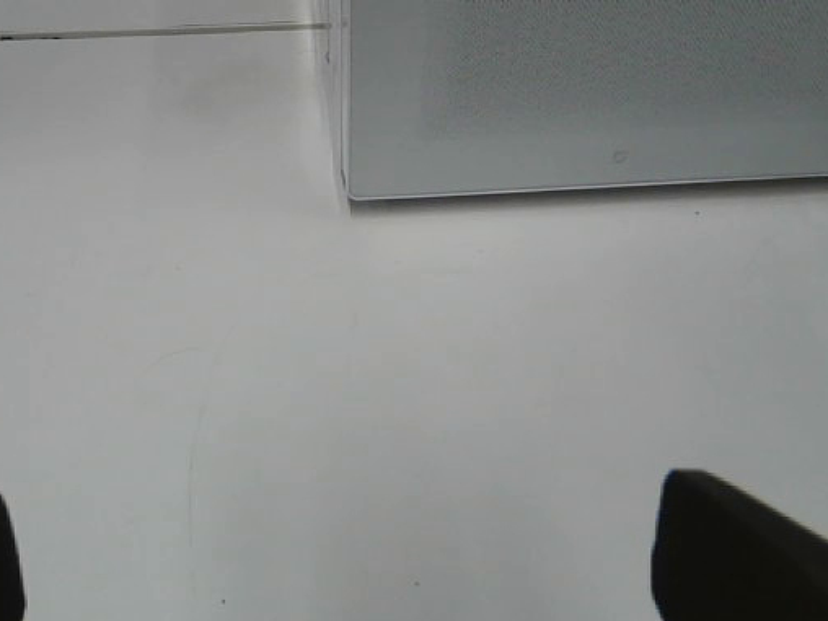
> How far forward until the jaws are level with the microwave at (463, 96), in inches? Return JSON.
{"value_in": 16.0}
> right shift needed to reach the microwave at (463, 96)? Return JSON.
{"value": true}
